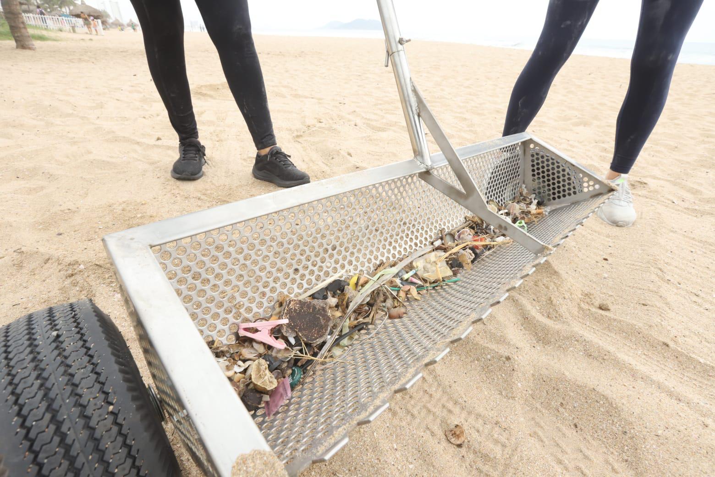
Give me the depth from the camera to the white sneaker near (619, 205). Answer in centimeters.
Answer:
127.3 centimeters
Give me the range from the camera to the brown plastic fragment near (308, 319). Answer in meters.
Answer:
0.762 meters
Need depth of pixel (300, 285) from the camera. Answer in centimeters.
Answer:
84.8 centimeters
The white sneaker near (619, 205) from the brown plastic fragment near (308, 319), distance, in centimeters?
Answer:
102.4 centimeters
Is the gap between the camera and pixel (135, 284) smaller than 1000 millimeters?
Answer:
yes
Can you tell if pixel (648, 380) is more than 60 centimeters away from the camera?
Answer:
yes
